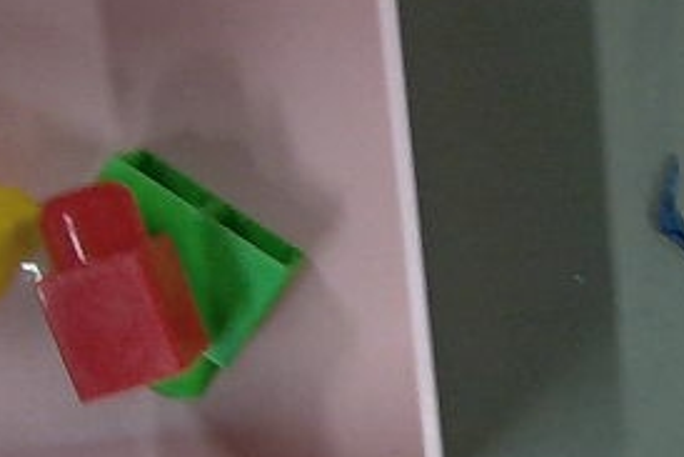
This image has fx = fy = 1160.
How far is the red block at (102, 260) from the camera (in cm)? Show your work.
True size ≈ 5.8 cm
Endpoints: (76, 189), (147, 384)
Apparent size = √((147 - 76)² + (384 - 189)²) = 208 px
Distance = focal length · true size / apparent size = 1160 · 5.8 / 208 = 32.3 cm
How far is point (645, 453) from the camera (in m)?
0.394
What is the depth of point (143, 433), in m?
0.392
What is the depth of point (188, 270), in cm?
34.7
